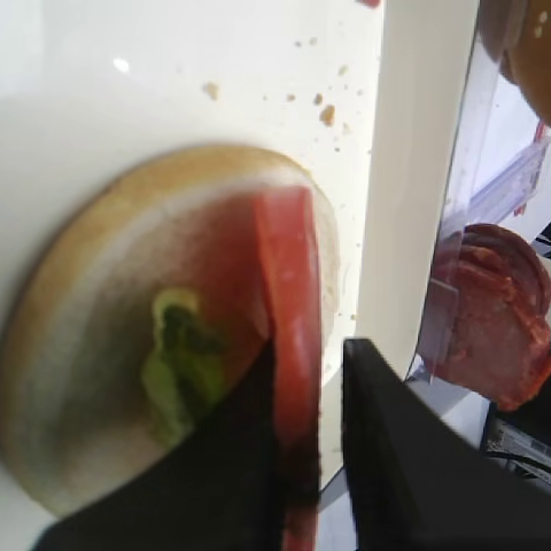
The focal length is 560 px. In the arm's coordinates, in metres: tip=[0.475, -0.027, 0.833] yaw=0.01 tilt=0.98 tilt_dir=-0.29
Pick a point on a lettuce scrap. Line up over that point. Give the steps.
Lettuce scrap: at (184, 367)
Going straight down, the gripper lands at: (190, 308)
Offset right in the image ≈ -0.018 m
Offset up in the image ≈ 0.005 m (as if seen from straight overhead; perspective puts the point's pixel below the landing spot)
Image right, in the arm's axes = (cos(yaw), sin(yaw)) = (cos(0.01), sin(0.01)) = (1.000, 0.010)
Image up, in the arm's axes = (-sin(yaw), cos(yaw)) = (-0.010, 1.000)
Move = offset right × image right + offset up × image up = -0.018 × (1.000, 0.010) + 0.005 × (-0.010, 1.000) = (-0.018, 0.005) m
Goal = tip + move = (0.475, -0.027) + (-0.018, 0.005) = (0.457, -0.022) m
Distance to move = √((-0.018)² + 0.005²) = 0.019 m
Lined up already (within 0.02 m)? 0.019 < 0.02, so yes
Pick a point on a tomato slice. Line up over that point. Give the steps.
Tomato slice: at (289, 311)
Going straight down, the gripper lands at: (190, 308)
Offset right in the image ≈ -0.012 m (as if seen from straight overhead; perspective puts the point's pixel right of the landing spot)
Offset up in the image ≈ 0.028 m
Image right, in the arm's axes = (cos(yaw), sin(yaw)) = (cos(0.01), sin(0.01)) = (1.000, 0.010)
Image up, in the arm's axes = (-sin(yaw), cos(yaw)) = (-0.010, 1.000)
Move = offset right × image right + offset up × image up = -0.012 × (1.000, 0.010) + 0.028 × (-0.010, 1.000) = (-0.012, 0.028) m
Goal = tip + move = (0.475, -0.027) + (-0.012, 0.028) = (0.463, 0.001) m
Distance to move = √((-0.012)² + 0.028²) = 0.030 m
Lined up already (within 0.02 m)? 0.030 ≥ 0.02, so no
